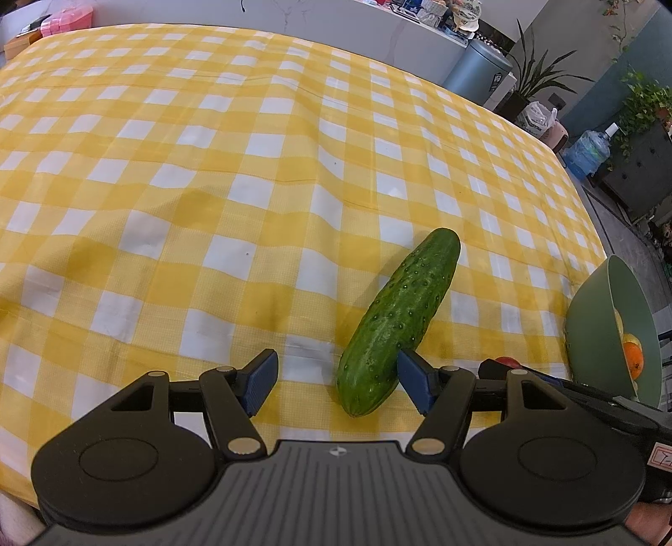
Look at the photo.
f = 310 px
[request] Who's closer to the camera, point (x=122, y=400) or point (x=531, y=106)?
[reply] Point (x=122, y=400).
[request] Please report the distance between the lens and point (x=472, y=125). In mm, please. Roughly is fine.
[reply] 421 millimetres.
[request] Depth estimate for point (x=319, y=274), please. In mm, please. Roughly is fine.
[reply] 206 millimetres.
